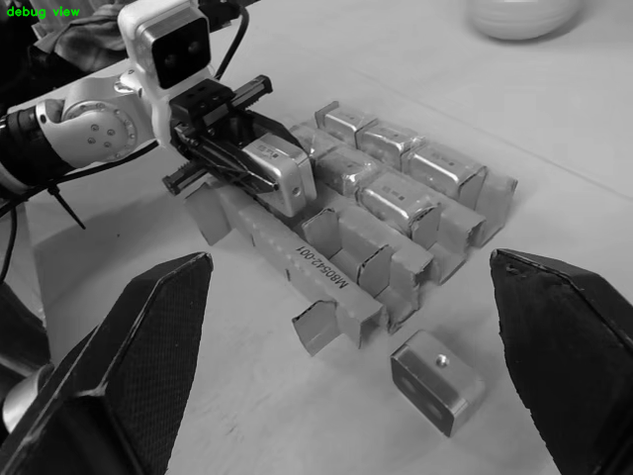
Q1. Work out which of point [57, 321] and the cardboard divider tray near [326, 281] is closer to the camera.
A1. cardboard divider tray near [326, 281]

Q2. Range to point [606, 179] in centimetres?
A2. 28.4

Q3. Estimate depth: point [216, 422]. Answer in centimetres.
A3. 22.8

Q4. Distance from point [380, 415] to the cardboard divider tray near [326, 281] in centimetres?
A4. 7.8

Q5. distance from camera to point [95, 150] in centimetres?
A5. 30.8

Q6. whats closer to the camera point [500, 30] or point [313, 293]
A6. point [313, 293]

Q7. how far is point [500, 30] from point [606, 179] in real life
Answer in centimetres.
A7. 22.7

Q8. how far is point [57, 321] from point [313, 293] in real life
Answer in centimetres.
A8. 21.5

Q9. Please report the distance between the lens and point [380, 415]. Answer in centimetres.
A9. 21.0

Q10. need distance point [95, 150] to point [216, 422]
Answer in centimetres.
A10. 22.7

